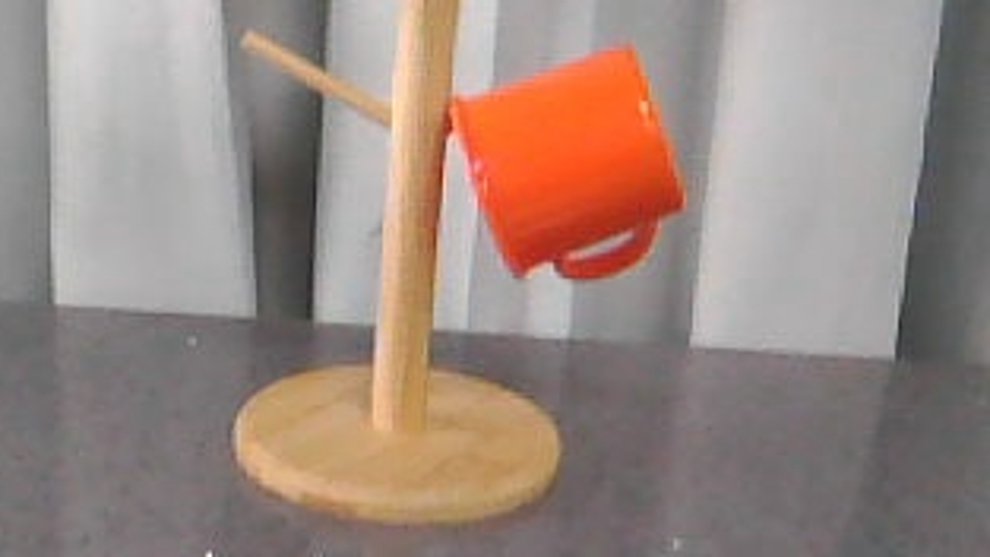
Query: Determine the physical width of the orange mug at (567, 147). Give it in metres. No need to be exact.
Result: 0.07m
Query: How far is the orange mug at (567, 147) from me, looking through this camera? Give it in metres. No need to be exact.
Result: 0.55m from the camera.
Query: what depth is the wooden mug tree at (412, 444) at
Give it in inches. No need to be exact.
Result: Roughly 24in from the viewpoint.
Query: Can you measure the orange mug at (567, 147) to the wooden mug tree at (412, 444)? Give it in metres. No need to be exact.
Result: roughly 0.13m
